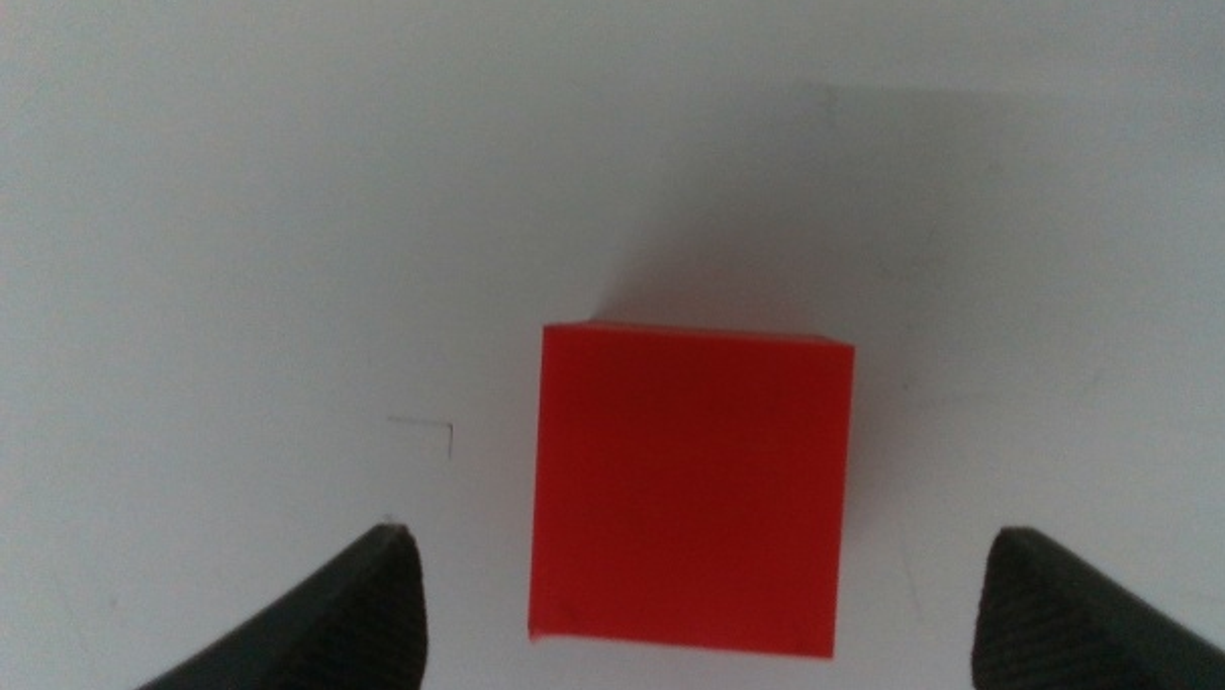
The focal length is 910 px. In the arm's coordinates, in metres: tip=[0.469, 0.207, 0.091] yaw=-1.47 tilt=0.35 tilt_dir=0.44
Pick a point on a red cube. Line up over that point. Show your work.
Red cube: at (694, 417)
Going straight down, the gripper lands at: (708, 552)
Error right in the image ≈ -0.002 m
Error up in the image ≈ 0.021 m
Image right, in the arm's axes = (cos(yaw), sin(yaw)) = (cos(-1.47), sin(-1.47)) = (0.101, -0.995)
Image up, in the arm's axes = (-sin(yaw), cos(yaw)) = (0.995, 0.101)
Move = error right × image right + error up × image up = -0.002 × (0.101, -0.995) + 0.021 × (0.995, 0.101) = (0.021, 0.004) m
Goal = tip + move = (0.469, 0.207) + (0.021, 0.004) = (0.490, 0.211) m
Distance to move = √(0.021² + 0.004²) = 0.021 m
Lined up to begin with (within 0.02 m)? 0.021 ≥ 0.02, so no
